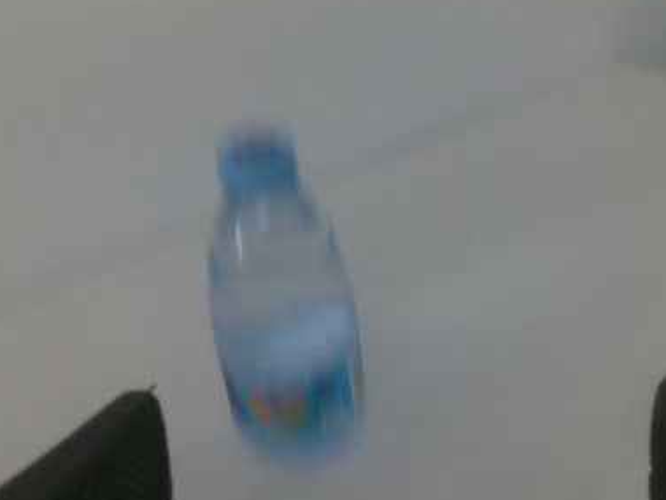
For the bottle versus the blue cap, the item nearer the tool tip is the blue cap.
